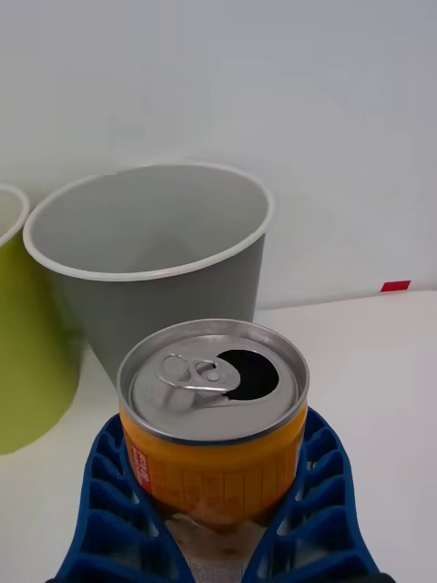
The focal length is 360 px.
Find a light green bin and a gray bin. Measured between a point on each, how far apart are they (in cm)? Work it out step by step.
Light green bin: at (38, 359), depth ≈ 35.0 cm
Gray bin: at (123, 260), depth ≈ 41.3 cm
Offset in the image plane ≈ 12.4 cm
Depth offset = 41.3 - 35.0 = 6.3 cm
Total distance = sqrt(offset in the image plane^2 + depth offset^2) = sqrt(12.4^2 + 6.3^2) = 13.9 cm
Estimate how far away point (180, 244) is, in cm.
42.6
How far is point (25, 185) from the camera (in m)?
0.379
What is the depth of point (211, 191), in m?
0.375
